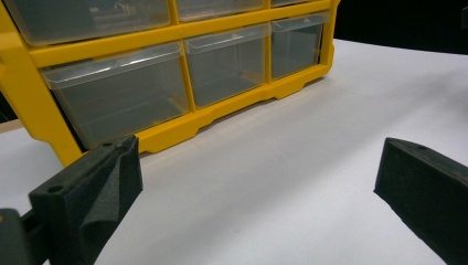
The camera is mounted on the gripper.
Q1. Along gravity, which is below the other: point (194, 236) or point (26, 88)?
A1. Point (194, 236)

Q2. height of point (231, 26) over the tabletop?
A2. 111 mm

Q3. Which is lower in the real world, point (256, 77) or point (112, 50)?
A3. Point (256, 77)

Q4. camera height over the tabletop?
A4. 152 mm

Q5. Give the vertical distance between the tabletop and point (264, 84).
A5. 27 mm

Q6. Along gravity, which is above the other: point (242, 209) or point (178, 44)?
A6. Point (178, 44)

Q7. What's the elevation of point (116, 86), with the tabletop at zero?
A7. 79 mm

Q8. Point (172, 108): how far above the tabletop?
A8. 39 mm

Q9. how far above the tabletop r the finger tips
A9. 85 mm

